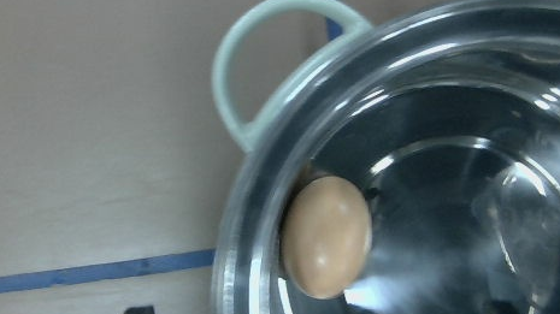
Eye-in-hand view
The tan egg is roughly 4.8 cm across.
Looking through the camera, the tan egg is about 28.3 cm away.
